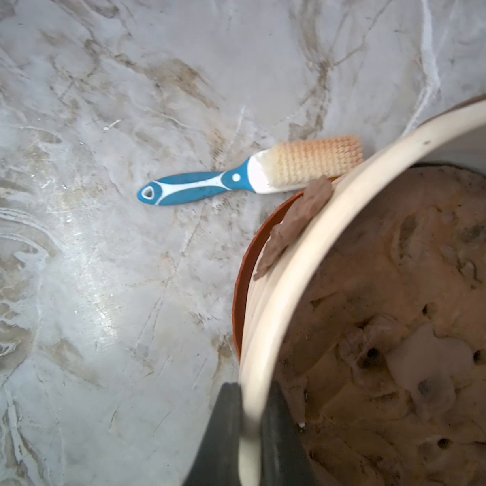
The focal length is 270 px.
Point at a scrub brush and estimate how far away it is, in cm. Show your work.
Position in the image: (279, 169)
Edges: (139, 190), (362, 155)
Size in the image = √((362 - 139)² + (190 - 155)²) = 226 px
True size ≈ 19.2 cm
Depth = focal length · true size / size in the image = 270 · 19.2 / 226 = 22.9 cm
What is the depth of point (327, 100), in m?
0.245
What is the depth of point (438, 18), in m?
0.244
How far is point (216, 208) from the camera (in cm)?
24.7
